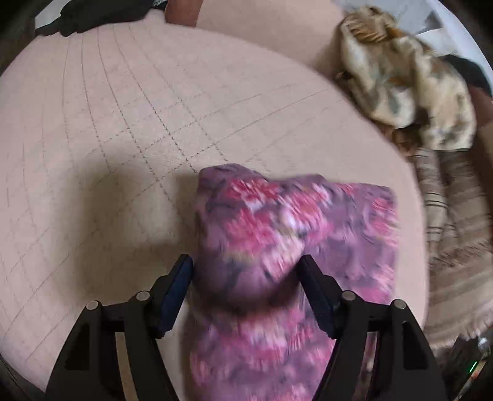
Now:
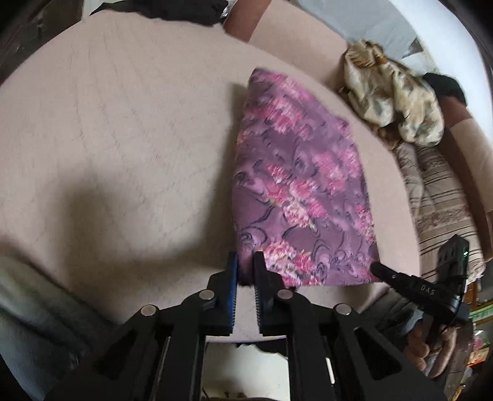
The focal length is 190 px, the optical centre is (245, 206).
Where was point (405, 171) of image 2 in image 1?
[424, 188]
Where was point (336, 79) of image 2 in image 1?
[330, 60]
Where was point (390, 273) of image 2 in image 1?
moved
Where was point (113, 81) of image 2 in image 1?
out of view
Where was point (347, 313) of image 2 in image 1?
on the gripper
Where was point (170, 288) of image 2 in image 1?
out of view
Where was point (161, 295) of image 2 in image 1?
out of view
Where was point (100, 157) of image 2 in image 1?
out of view
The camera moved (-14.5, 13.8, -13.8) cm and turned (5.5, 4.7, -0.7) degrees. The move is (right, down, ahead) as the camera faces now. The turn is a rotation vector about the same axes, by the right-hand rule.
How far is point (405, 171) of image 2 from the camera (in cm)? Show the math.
In image 1: (424, 188)
Lens distortion: too large to triangulate
Depth by eye ≈ 55.1 cm
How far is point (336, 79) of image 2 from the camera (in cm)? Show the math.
In image 1: (330, 60)
Lens distortion: too large to triangulate
Depth by eye ≈ 52.9 cm
